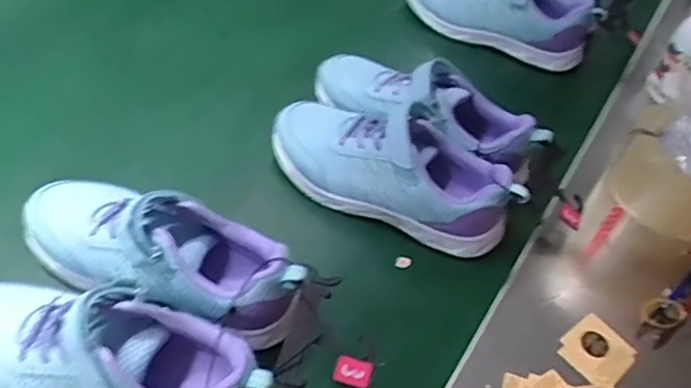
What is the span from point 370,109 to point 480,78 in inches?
12.67

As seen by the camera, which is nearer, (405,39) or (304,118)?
(304,118)

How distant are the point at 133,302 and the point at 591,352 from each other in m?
0.35

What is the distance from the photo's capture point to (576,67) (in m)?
0.77

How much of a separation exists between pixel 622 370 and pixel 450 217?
0.18m

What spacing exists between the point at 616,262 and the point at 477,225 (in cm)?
13.9

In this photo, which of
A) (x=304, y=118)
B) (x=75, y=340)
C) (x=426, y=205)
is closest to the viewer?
(x=75, y=340)

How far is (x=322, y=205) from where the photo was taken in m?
0.59

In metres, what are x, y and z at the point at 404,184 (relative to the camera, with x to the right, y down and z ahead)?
(0.051, -0.009, 0.536)

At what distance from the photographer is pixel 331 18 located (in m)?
1.39

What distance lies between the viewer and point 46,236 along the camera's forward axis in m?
0.49

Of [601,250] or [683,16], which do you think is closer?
[601,250]

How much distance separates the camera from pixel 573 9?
2.540 feet

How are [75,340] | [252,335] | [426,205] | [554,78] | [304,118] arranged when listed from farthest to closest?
[554,78]
[304,118]
[426,205]
[252,335]
[75,340]

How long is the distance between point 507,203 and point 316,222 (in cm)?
18.1

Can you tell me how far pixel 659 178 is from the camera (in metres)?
0.51

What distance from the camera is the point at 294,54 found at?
1543 mm

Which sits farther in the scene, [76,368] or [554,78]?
[554,78]

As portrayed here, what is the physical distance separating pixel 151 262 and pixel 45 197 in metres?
0.13

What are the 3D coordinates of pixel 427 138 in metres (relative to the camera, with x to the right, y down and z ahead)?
(0.075, -0.051, 0.558)

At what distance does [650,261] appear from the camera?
544 millimetres

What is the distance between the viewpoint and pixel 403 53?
123.5 cm

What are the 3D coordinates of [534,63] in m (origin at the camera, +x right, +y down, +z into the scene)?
(0.229, -0.158, 0.741)
